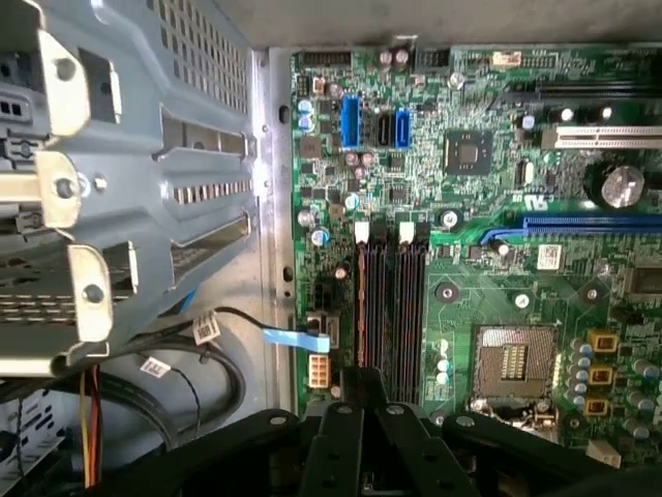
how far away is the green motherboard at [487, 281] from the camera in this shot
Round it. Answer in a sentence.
Relative to the camera, the green motherboard at [487, 281] sits at a depth of 0.22 m.

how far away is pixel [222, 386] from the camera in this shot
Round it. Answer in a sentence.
Relative to the camera, pixel [222, 386] sits at a depth of 0.25 m.

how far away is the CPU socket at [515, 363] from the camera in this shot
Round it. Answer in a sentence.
Relative to the camera, the CPU socket at [515, 363] sits at a depth of 0.22 m.

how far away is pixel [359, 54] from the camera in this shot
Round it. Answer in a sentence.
Relative to the camera, pixel [359, 54] sits at a depth of 0.20 m.

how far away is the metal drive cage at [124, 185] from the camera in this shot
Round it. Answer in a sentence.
Relative to the camera, the metal drive cage at [124, 185] sits at a depth of 0.09 m.

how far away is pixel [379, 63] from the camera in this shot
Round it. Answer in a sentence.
Relative to the camera, pixel [379, 63] sits at a depth of 0.20 m.

